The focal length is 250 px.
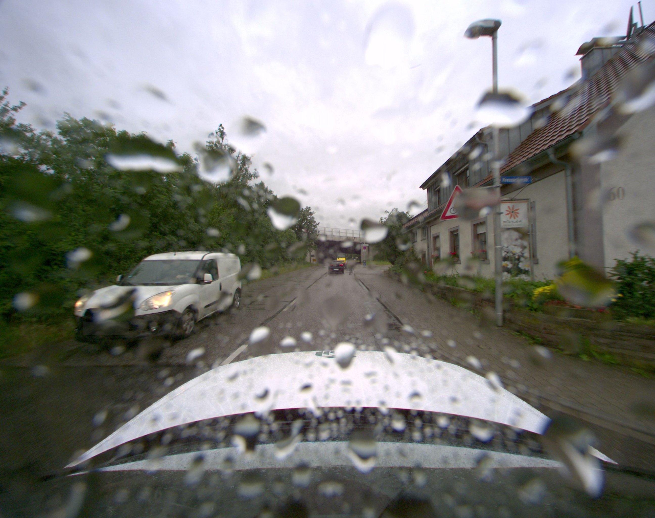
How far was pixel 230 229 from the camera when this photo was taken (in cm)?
1895

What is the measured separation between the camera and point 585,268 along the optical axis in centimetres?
577

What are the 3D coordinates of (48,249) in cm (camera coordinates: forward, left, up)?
(527, 609, 17)

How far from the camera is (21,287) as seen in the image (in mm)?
4865

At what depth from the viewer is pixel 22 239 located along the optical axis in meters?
4.89

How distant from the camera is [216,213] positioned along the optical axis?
60.1 ft

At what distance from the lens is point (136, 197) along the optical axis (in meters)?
8.10

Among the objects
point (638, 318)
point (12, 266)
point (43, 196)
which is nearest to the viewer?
point (638, 318)

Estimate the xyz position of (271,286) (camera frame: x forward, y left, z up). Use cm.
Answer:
(1414, 349, -163)

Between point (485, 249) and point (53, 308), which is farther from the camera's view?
point (485, 249)

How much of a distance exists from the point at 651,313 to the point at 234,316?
27.9 feet

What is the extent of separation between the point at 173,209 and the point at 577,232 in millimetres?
13486

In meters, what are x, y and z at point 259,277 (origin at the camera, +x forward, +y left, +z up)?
(18.76, 5.59, -1.52)

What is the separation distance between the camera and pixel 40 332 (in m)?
4.56

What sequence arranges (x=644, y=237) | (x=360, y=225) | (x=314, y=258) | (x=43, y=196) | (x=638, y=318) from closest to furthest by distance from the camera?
(x=638, y=318) < (x=644, y=237) < (x=43, y=196) < (x=360, y=225) < (x=314, y=258)

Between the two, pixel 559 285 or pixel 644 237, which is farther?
pixel 644 237

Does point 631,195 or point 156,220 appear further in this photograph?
point 156,220

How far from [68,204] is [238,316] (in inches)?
235

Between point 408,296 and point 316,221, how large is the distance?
54.0m

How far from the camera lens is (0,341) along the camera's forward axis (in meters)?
3.98

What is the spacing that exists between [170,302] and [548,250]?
30.5 feet

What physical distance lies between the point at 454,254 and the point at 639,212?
260 inches

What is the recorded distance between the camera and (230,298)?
7.16 meters
